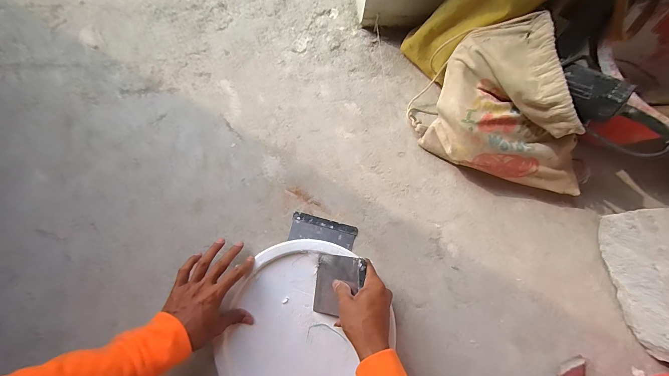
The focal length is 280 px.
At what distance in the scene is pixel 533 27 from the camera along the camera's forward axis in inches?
16.48

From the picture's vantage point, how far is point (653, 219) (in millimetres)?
434

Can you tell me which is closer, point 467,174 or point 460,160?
point 460,160

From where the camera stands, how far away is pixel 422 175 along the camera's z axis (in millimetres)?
561

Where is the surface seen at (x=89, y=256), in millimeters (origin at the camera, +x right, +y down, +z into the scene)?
(-446, 125, 512)

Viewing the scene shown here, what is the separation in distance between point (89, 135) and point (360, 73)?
22.44 inches

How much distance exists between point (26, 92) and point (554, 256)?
1104mm

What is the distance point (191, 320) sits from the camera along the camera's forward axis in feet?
1.337

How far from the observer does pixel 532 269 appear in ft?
1.712

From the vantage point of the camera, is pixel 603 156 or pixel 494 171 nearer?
pixel 494 171

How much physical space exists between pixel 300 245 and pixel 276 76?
0.361 metres

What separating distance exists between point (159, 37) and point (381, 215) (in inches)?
24.12

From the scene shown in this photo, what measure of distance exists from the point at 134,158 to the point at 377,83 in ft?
1.691

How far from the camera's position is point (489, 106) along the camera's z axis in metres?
0.465

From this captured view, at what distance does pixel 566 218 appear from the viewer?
0.546m

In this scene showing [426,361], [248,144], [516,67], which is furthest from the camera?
[248,144]

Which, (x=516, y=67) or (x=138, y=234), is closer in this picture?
(x=516, y=67)

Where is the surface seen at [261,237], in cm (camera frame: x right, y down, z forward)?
(-13.7, 9.2, 52.4)

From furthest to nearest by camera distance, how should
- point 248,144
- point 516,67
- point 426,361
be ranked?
point 248,144
point 426,361
point 516,67

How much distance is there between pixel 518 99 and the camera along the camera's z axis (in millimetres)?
435

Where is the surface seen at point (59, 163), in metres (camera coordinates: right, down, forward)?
(-0.538, -0.048, 0.552)

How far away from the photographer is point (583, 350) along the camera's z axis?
1.616 feet

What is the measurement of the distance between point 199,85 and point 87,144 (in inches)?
9.70
